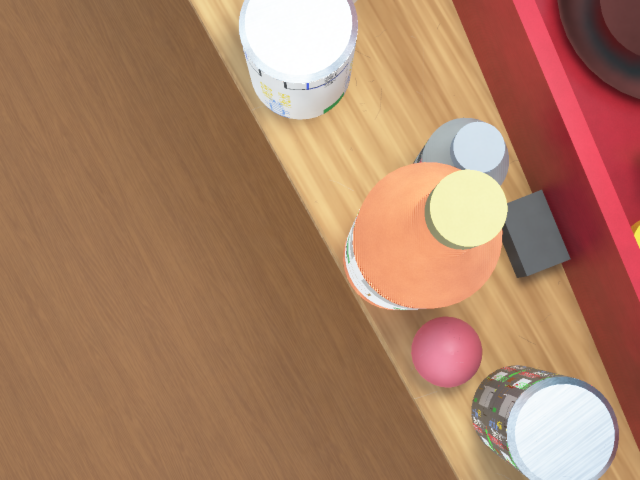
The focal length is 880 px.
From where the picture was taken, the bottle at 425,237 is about 37.4 cm away.
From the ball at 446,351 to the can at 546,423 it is 9.5 cm.
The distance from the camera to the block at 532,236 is 61.1 cm.
